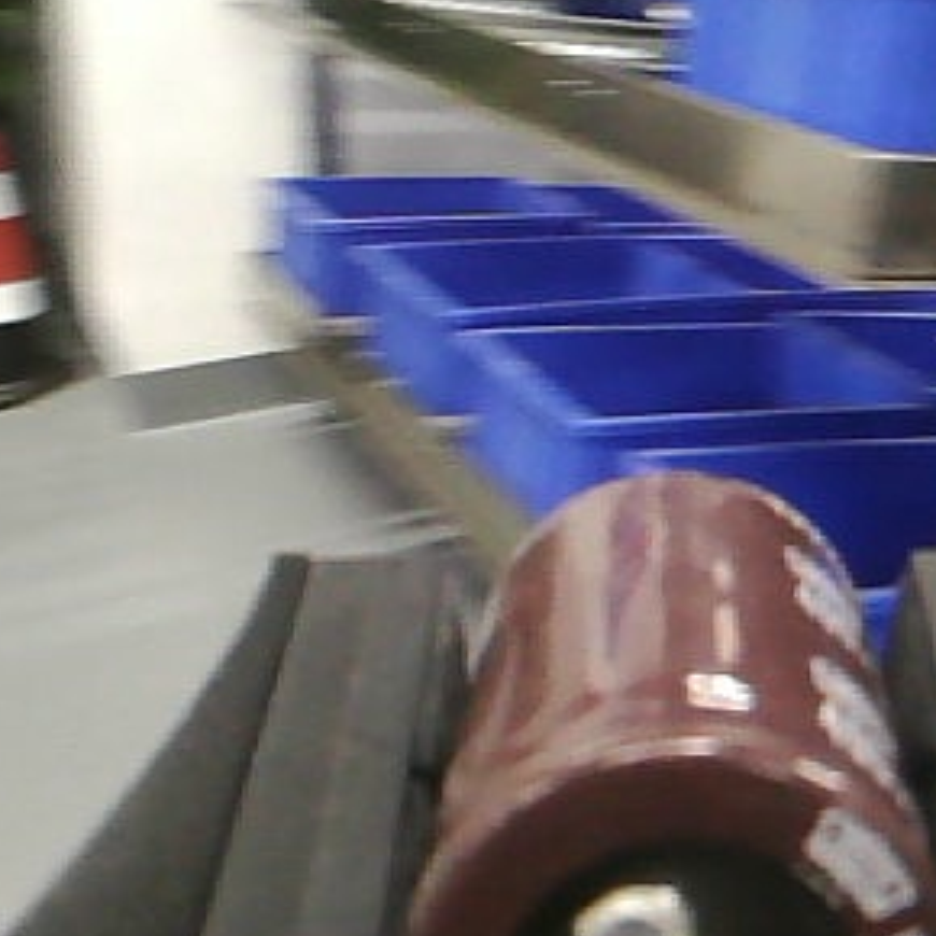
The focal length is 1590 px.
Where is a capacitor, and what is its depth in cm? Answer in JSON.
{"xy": [682, 869], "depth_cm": 8.8}
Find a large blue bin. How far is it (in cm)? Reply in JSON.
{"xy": [640, 369], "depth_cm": 203.9}
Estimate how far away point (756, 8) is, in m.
1.347
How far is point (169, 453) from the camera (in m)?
2.999
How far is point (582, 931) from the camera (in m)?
0.087
